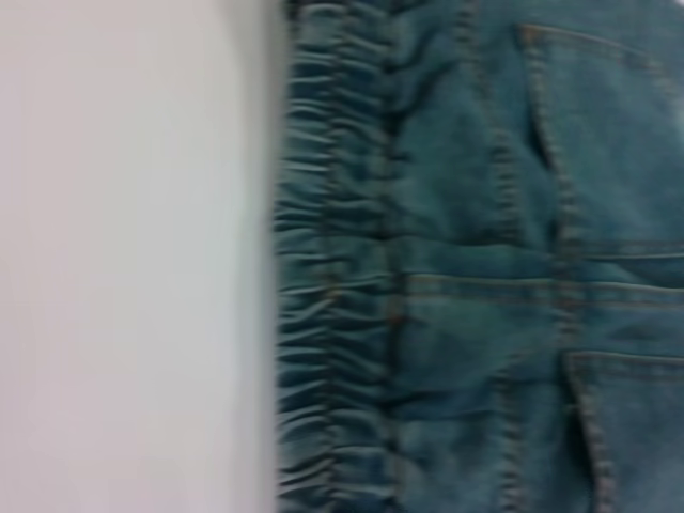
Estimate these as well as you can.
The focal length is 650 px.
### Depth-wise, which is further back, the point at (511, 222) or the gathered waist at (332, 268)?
The point at (511, 222).

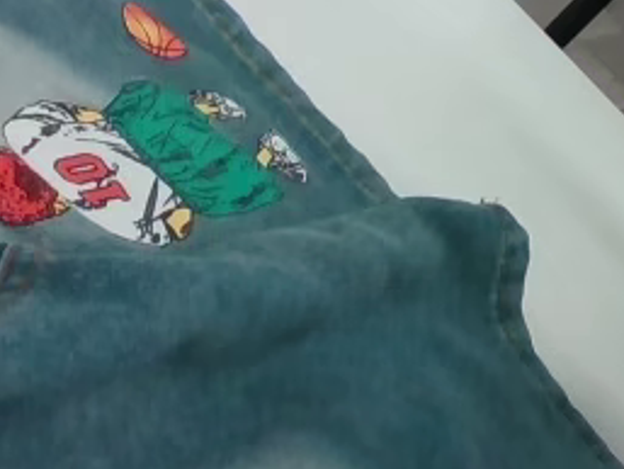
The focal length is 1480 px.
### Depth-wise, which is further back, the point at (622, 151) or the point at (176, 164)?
The point at (622, 151).

